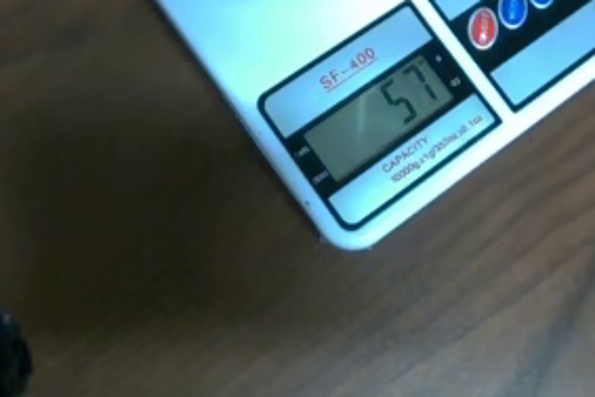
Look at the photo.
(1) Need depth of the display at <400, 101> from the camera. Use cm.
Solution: 23.8 cm
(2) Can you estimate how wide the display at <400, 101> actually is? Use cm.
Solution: 2.0 cm
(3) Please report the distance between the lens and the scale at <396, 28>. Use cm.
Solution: 24.5 cm
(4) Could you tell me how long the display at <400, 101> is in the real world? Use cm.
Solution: 5.1 cm
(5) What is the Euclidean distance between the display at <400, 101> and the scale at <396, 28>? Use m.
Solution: 0.027 m
